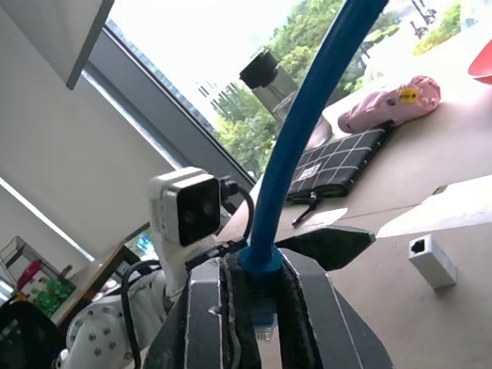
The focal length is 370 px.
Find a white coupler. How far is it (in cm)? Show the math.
Pixel: (433, 261)
Edges: (413, 240), (451, 285)
Apparent span = √((451 − 413)² + (285 − 240)²) = 59 px
Real span ≈ 4.0 cm
Depth = focal length × real span ÷ apparent span = 370 × 4.0 ÷ 59 = 25.1 cm
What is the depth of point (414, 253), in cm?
26.6
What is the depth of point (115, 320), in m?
0.29
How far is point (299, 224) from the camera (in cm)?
50.8
